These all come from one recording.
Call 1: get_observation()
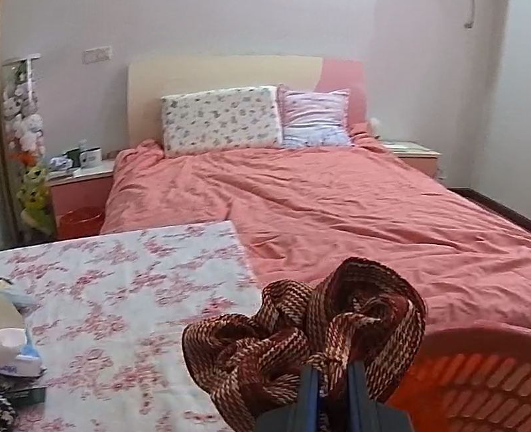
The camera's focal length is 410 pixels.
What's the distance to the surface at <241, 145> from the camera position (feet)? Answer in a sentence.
Looking through the camera, the surface at <241, 145> is about 7ft away.
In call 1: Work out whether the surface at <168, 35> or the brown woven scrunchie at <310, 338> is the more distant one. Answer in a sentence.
Between the surface at <168, 35> and the brown woven scrunchie at <310, 338>, the object deeper in the scene is the surface at <168, 35>.
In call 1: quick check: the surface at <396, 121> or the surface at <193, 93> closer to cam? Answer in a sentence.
Comparing the surface at <396, 121> and the surface at <193, 93>, the smaller distance from the camera belongs to the surface at <193, 93>.
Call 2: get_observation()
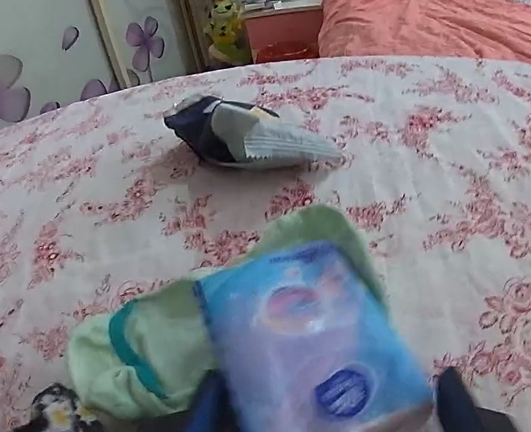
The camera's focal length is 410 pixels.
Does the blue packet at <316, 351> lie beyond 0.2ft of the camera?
Yep.
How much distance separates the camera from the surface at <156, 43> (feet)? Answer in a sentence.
The picture puts the surface at <156, 43> at a depth of 6ft.
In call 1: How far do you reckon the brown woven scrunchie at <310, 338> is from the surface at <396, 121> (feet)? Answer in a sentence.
Going straight from the brown woven scrunchie at <310, 338> to the surface at <396, 121> covers 9ft.
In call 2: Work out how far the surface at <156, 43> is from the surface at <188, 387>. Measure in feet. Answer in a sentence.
Between the surface at <156, 43> and the surface at <188, 387>, the distance is 7ft.
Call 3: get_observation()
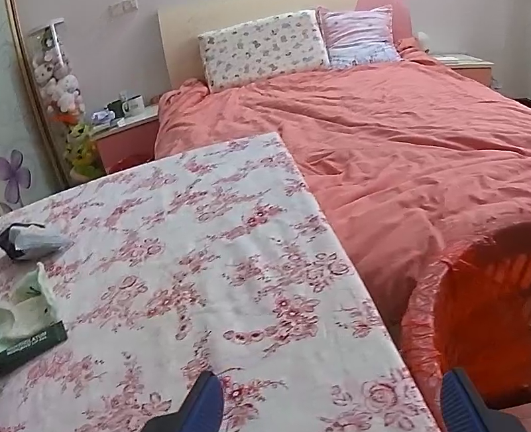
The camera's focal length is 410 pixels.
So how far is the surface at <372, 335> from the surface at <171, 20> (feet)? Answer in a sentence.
The distance of the surface at <372, 335> from the surface at <171, 20> is about 8ft.
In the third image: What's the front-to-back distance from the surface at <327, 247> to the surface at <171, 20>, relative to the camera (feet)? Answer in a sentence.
Along the optical axis, the surface at <171, 20> lies beyond the surface at <327, 247> by 6ft.
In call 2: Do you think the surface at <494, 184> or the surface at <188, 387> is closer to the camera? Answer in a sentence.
For the surface at <494, 184> versus the surface at <188, 387>, closer to the camera is the surface at <188, 387>.
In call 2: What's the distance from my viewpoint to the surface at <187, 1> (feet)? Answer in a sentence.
The camera sees the surface at <187, 1> at a depth of 7ft.
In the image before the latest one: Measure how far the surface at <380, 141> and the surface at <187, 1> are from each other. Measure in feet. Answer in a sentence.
The surface at <187, 1> lies at a distance from the surface at <380, 141> of about 8ft.
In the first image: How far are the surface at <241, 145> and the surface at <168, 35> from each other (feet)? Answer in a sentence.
A string stretched from the surface at <241, 145> to the surface at <168, 35> would measure 3ft.
